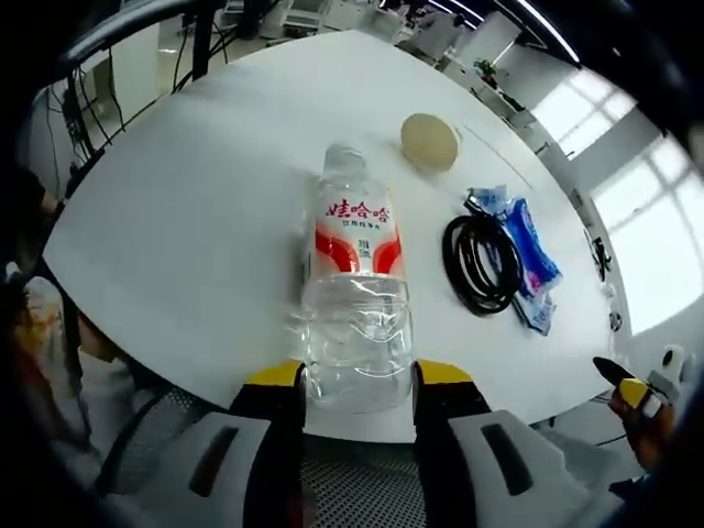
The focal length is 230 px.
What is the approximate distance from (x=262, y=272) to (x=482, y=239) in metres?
0.24

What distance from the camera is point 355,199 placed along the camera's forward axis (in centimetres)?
13.5

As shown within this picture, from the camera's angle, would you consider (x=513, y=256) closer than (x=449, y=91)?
Yes

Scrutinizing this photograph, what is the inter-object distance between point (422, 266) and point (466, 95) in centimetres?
93.3

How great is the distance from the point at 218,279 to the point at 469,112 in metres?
0.75

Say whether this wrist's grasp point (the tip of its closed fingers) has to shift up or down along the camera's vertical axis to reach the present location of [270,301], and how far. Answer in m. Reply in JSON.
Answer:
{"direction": "up", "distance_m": 0.025}

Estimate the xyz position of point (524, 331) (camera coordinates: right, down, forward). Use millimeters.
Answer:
(214, 90, 234)

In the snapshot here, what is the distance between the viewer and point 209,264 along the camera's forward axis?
0.13 metres

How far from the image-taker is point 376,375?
3.97 inches

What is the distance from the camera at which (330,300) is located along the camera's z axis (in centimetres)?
11.7

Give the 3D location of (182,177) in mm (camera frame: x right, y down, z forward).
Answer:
(-145, -69, 140)

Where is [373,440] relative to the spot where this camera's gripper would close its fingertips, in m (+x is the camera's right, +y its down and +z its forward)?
(0.013, 0.073, 0.001)

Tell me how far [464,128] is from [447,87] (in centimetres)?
35.1

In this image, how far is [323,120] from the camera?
0.23 metres

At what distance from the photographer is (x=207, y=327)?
0.12 meters

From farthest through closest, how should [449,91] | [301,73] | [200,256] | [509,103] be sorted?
[509,103] > [449,91] > [301,73] > [200,256]

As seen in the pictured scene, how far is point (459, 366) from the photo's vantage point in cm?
17.5

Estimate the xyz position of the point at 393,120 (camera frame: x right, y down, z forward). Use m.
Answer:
(0.051, -0.208, 0.293)

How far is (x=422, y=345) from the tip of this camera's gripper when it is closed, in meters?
0.07

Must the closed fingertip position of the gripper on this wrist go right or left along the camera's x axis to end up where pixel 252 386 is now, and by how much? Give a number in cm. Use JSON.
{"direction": "left", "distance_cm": 4.1}

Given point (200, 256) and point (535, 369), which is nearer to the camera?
point (200, 256)

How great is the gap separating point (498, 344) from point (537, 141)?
12.632 ft

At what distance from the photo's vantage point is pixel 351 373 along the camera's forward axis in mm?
102

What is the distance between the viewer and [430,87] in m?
0.49

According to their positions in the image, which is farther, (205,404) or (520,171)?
(520,171)

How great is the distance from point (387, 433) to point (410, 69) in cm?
82.4

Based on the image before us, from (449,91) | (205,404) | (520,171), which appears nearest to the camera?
(205,404)
